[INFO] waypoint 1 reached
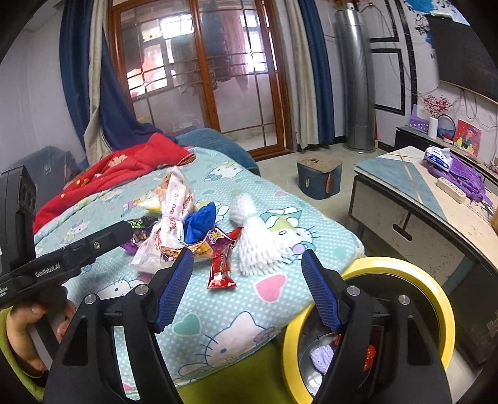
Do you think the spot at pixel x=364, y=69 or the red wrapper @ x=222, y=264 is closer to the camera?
the red wrapper @ x=222, y=264
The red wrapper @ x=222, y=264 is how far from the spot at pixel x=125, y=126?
~160 centimetres
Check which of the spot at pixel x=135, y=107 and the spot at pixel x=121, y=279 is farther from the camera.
the spot at pixel x=135, y=107
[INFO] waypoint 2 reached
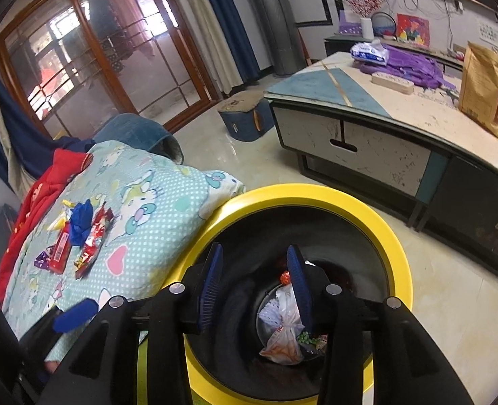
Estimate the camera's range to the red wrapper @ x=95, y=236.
~22 centimetres
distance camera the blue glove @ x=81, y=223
~23 centimetres
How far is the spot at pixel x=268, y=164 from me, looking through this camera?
~111 centimetres
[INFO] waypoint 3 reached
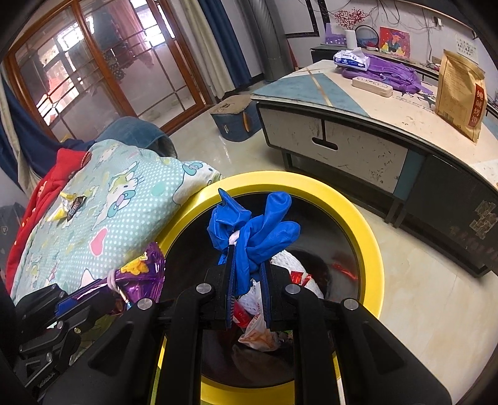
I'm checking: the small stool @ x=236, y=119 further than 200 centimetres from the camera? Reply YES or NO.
NO
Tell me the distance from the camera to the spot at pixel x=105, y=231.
~18 centimetres
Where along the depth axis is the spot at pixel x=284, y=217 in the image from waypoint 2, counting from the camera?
~28 centimetres
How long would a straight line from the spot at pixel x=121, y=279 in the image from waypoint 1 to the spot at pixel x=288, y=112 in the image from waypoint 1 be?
~219 centimetres
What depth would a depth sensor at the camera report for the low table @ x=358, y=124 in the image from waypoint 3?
~45 centimetres
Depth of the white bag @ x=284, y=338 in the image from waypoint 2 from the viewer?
~31 centimetres
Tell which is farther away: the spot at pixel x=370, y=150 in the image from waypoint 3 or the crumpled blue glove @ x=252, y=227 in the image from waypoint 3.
the spot at pixel x=370, y=150 in the image from waypoint 3
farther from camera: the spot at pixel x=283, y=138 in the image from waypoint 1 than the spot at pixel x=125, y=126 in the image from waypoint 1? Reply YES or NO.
YES
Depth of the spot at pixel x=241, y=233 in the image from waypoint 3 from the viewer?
~12 centimetres
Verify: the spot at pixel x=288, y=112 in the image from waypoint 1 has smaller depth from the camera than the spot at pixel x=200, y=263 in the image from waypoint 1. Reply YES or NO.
NO
